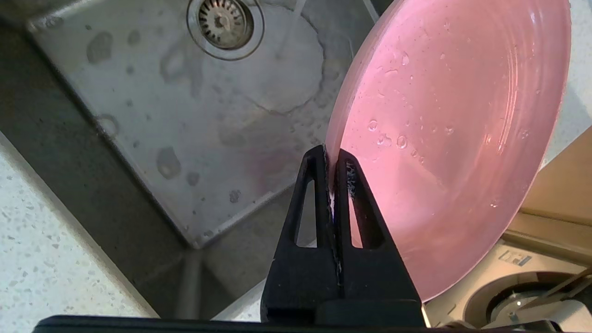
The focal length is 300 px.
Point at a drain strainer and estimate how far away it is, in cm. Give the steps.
Pixel: (225, 17)
Edge pixels: (199, 24), (252, 24)
Size in the image = 252 − 199 = 53 px
Physical size ≈ 8.2 cm
Distance from the camera = focal length × physical size ÷ size in the image = 300 × 8.2 ÷ 53 = 46.4 cm
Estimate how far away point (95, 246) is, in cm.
25.2
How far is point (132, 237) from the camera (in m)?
0.323
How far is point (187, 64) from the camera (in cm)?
45.5
